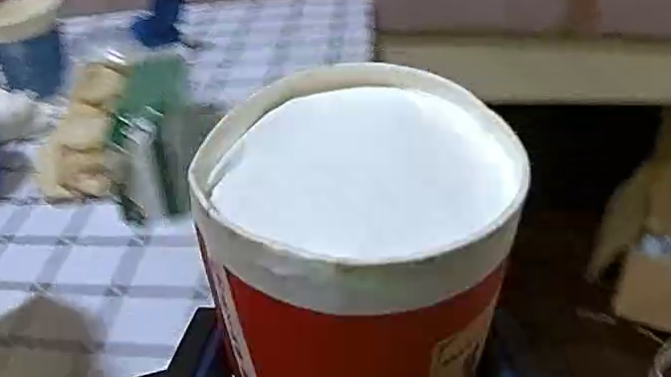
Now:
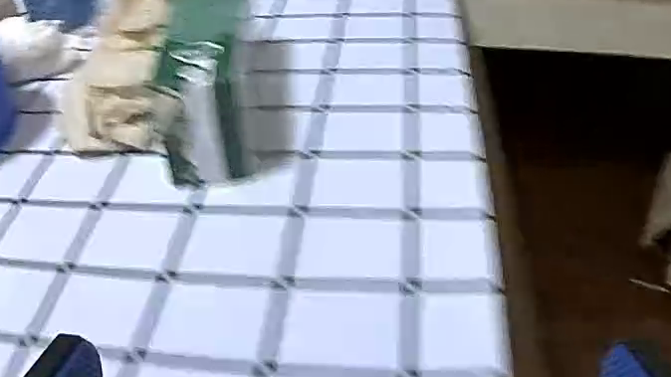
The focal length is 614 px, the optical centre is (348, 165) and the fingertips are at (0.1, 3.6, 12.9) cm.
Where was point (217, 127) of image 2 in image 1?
[157, 177]
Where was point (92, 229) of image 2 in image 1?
[62, 259]
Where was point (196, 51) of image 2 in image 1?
[140, 116]
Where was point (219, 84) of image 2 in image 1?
[157, 143]
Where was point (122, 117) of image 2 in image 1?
[85, 171]
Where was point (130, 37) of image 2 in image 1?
[91, 105]
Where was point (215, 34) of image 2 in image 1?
[155, 102]
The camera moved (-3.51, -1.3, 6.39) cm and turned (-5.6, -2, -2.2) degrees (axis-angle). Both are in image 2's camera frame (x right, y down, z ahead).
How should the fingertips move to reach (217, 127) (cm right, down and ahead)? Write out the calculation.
Same point in image 1: (157, 177)
Lens distortion: too large to triangulate
Estimated depth ≈ 24.9 cm
Right of the camera = (x - centre x) · depth / focal length = (217 - 348) · 24.9 / 614 = -5.3 cm
Down from the camera = (y - centre y) · depth / focal length = (127 - 165) · 24.9 / 614 = -1.5 cm
Offset = (right, down, depth) - fingertips = (-5.3, -1.5, 24.9) - (0.1, 3.6, 12.9) = (-5.4, -5.1, 12.0) cm
Would closing now pinch that exact spot? no
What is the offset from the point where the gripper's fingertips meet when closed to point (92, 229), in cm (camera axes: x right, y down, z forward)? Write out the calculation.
Same point in image 1: (62, 259)
Lens distortion: too large to triangulate
Estimated depth ≈ 24.7 cm
Right of the camera ≈ -11.0 cm
Down from the camera ≈ 2.7 cm
Offset = (right, down, depth) - fingertips = (-11.0, 2.7, 24.7) - (0.1, 3.6, 12.9) = (-11.1, -0.9, 11.8) cm
Would closing now pinch that exact spot? no
